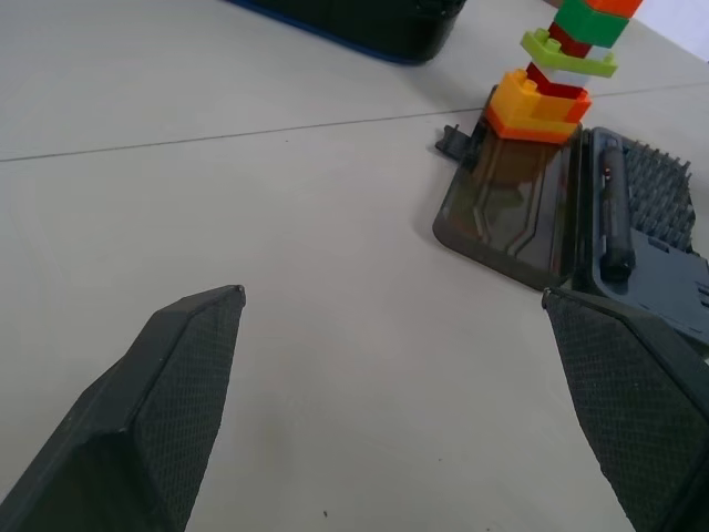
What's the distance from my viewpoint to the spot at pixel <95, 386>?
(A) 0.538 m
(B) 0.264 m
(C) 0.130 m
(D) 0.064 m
(D)
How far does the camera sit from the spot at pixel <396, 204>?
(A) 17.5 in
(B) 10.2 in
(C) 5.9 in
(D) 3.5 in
(B)
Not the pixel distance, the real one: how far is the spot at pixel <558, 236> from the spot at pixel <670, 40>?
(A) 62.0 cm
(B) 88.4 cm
(A)
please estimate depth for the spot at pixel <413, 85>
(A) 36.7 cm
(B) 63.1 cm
(A)
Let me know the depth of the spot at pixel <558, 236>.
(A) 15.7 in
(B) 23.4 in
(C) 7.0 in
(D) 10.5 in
(D)
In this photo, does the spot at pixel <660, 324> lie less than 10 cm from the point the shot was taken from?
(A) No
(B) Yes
(B)
